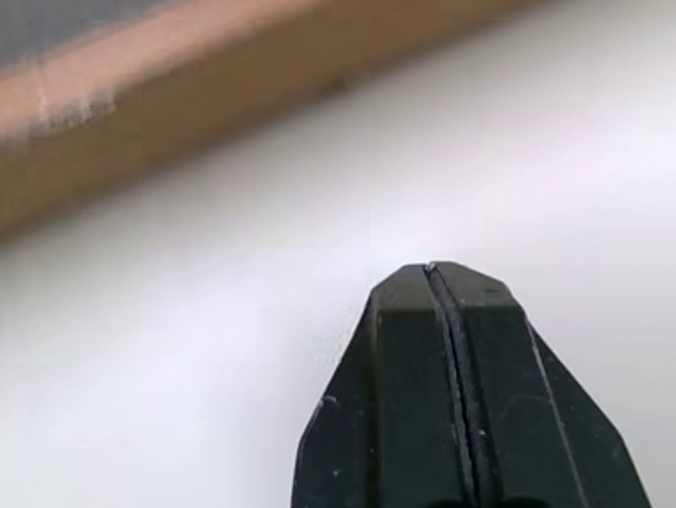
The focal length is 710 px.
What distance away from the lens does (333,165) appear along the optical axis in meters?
0.118

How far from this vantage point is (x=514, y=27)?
12.3cm

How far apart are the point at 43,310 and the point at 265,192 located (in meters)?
0.040

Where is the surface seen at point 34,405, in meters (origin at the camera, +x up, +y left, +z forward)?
(-0.023, 0.047, 0.111)

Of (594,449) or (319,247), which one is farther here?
(319,247)

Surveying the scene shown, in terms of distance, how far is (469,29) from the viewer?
122 millimetres

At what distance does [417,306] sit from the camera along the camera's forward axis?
77mm

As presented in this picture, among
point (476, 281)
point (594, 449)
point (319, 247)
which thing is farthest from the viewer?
point (319, 247)

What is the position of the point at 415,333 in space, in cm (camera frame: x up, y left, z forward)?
(-0.8, -0.8, 7.3)

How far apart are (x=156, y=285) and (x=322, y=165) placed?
0.033 m

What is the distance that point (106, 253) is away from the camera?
4.60 inches

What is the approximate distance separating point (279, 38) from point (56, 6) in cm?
3.5

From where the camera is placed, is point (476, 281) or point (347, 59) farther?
point (347, 59)

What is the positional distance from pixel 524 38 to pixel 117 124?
7.1 centimetres

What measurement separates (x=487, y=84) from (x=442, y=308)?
0.187 feet

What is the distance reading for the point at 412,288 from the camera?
0.269ft

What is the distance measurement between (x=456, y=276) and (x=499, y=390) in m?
0.022

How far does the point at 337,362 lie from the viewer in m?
0.102

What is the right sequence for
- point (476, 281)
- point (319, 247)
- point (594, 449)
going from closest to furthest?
point (594, 449) → point (476, 281) → point (319, 247)

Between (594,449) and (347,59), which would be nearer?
(594,449)

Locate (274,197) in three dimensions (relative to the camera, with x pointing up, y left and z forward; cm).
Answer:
(0.9, 1.0, 11.7)

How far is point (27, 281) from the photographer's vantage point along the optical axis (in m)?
0.117

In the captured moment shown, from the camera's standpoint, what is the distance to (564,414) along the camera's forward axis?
0.066 metres
